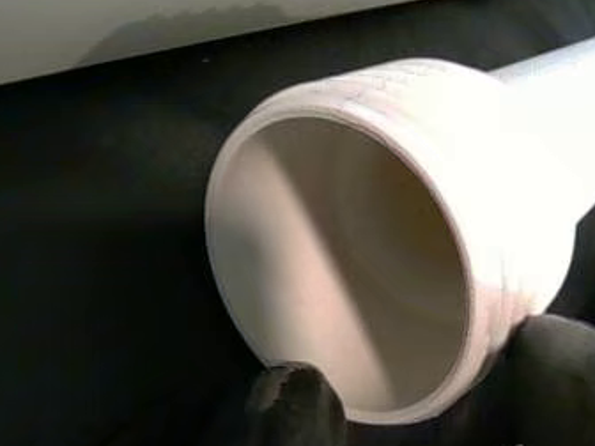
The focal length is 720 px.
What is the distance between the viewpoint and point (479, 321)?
0.084 metres

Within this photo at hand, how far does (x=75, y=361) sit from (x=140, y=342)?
10 mm

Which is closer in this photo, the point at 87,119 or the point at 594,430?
the point at 594,430

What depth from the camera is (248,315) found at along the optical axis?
116 mm

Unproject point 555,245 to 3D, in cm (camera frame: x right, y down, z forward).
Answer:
(3.9, 0.3, 10.6)

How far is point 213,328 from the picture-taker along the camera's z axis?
0.386 feet

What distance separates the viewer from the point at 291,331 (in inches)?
4.53

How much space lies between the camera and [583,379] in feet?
0.245

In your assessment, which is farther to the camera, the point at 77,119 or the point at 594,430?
the point at 77,119

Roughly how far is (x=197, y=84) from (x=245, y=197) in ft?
0.104

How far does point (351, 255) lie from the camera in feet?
0.399

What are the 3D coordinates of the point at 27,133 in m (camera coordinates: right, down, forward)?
(-0.040, -0.013, 0.111)

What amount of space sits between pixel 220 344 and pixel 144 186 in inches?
1.11

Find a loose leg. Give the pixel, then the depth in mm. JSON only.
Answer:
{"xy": [376, 248], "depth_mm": 122}

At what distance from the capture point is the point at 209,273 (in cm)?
12.1

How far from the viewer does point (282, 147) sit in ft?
0.366
